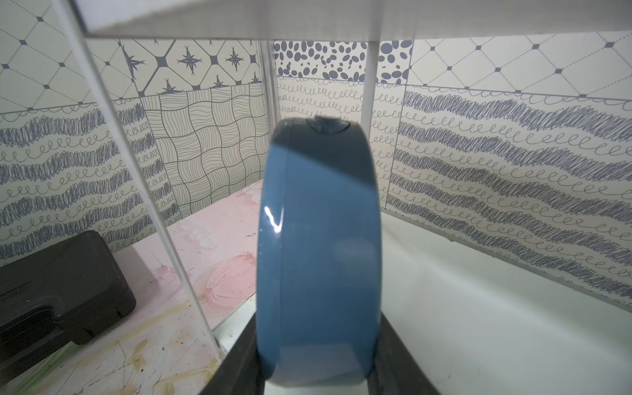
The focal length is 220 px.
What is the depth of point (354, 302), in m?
0.065
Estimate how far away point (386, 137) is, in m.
0.499
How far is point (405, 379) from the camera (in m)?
0.059
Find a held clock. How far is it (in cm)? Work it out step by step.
Pixel: (322, 239)
Edge pixels: (257, 250), (381, 253)
Size in the image = sqrt((381 - 257)^2 + (253 - 250)^2) = 124 px
True size ≈ 3.7 cm
Distance from the camera = focal length * true size / size in the image = 220 * 3.7 / 124 = 6.6 cm
